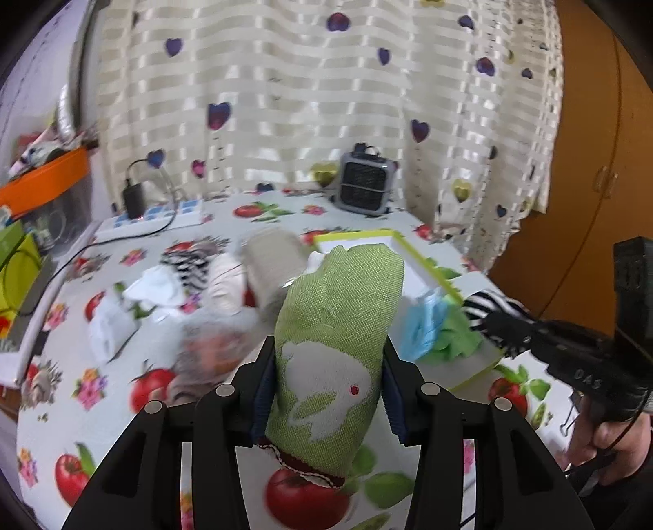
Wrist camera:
**Question:** Of the point at x=182, y=349 and the beige roll seen at x=225, y=281, which sits deeper in the scene?
**Answer:** The beige roll seen at x=225, y=281.

**Question:** How far does the camera sit from the striped sock seen at x=186, y=261?
**Answer:** 29.4 cm.

**Question:** Find the depth of the white rabbit seen at x=325, y=384.
**Answer:** 8.9 cm.

